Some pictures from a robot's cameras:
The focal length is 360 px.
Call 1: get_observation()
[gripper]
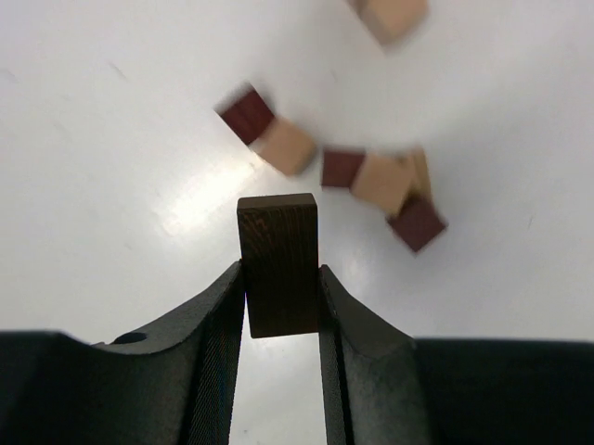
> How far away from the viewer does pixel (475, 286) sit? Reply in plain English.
Estimated at 26.8 cm.
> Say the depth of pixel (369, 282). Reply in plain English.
Approximately 27.3 cm.
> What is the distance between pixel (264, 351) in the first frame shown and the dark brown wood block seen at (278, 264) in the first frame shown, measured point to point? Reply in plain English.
Approximately 17.2 cm.
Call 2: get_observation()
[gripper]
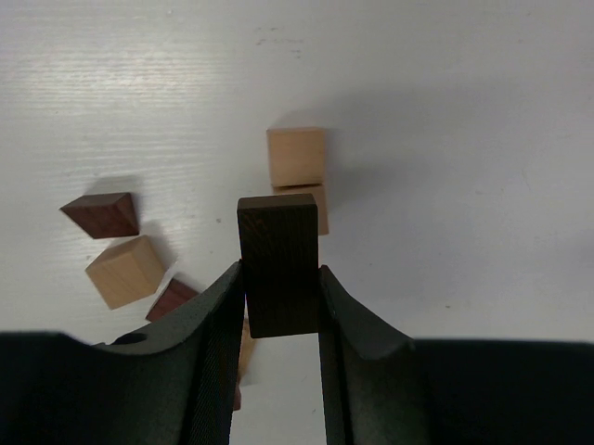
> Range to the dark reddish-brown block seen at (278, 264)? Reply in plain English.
14.0 cm from the camera.
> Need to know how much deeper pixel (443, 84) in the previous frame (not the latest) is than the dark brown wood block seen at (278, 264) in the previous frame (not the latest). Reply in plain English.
My estimate is 10.7 cm.
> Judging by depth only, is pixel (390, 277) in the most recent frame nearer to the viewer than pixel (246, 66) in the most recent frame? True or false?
false
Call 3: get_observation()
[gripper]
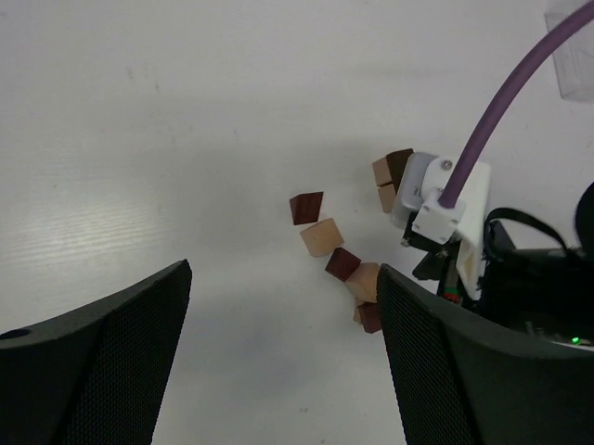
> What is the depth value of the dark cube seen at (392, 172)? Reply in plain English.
The dark cube seen at (392, 172) sits about 41.1 cm away.
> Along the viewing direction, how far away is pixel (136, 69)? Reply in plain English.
Depth: 35.3 cm.
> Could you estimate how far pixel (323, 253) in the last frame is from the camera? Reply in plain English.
I'd estimate 37.4 cm.
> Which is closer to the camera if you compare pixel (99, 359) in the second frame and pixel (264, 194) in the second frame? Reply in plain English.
Pixel (99, 359) in the second frame is closer to the camera.
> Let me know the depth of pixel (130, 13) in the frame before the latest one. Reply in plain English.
That's 19.4 cm.
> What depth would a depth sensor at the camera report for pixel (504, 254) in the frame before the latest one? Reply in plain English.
Looks like 26.6 cm.
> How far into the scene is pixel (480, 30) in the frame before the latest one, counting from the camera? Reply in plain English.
The depth is 21.5 cm.
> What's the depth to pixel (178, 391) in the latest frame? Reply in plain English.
Depth: 33.2 cm.
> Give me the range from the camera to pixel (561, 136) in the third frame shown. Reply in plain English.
Roughly 58.4 cm.
